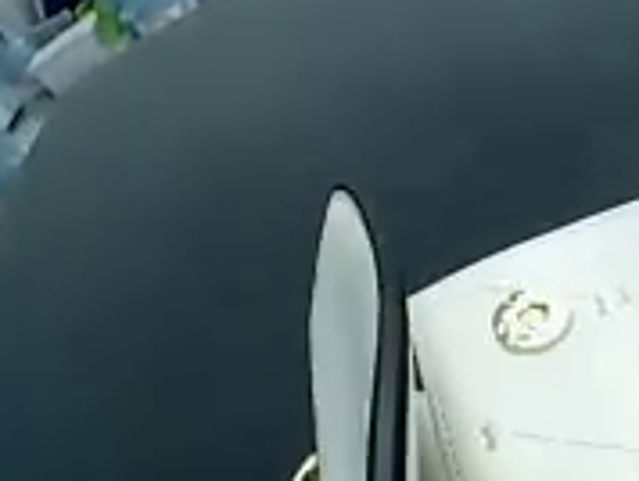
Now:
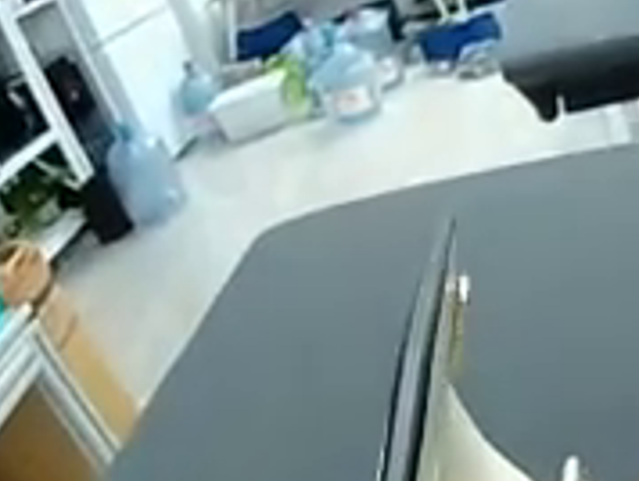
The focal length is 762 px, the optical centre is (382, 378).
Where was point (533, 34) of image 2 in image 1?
out of view
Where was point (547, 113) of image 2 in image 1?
out of view
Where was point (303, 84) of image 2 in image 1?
[116, 19]
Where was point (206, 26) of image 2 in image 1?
out of view
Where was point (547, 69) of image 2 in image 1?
out of view
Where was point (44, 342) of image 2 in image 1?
out of view
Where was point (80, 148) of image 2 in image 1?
out of view
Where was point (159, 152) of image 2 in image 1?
out of view
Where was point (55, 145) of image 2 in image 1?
out of view
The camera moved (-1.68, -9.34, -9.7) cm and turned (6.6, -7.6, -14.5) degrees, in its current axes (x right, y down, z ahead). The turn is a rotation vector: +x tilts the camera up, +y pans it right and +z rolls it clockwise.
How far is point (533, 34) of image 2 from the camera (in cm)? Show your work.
Same point in image 1: out of view, so can't triangulate
Depth by eye: about 112.2 cm
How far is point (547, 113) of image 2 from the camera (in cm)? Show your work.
Same point in image 1: out of view, so can't triangulate
Depth by eye: about 107.1 cm
